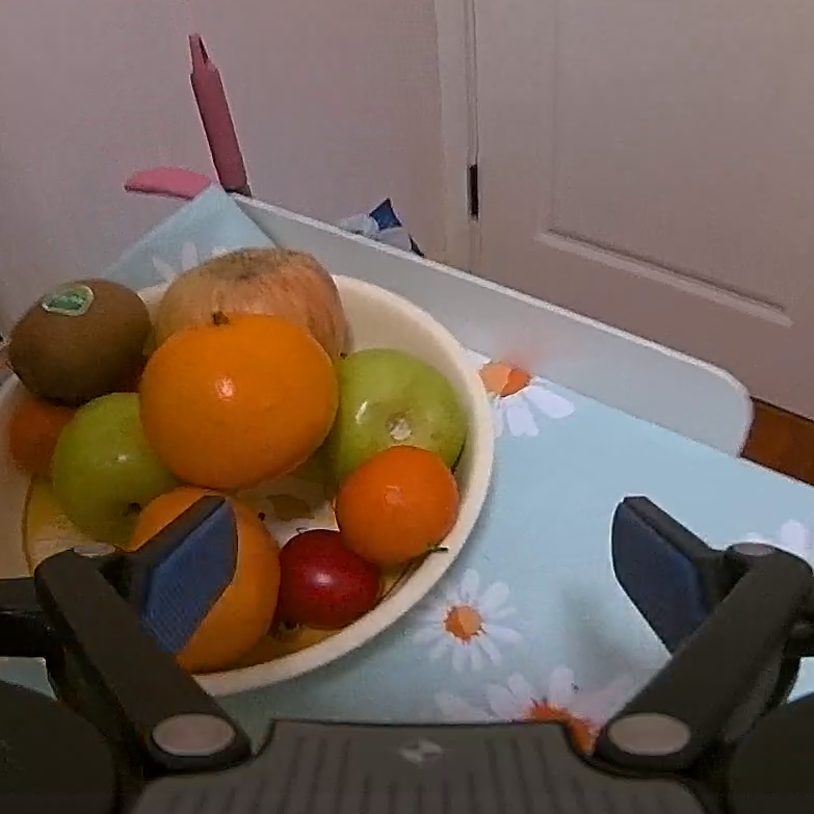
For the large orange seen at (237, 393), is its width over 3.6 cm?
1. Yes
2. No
1
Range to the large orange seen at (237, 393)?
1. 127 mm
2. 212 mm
2
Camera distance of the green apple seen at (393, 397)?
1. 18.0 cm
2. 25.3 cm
2
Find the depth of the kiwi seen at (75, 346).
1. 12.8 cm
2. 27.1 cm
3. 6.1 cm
2
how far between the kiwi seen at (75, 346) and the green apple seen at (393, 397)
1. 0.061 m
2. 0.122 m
2
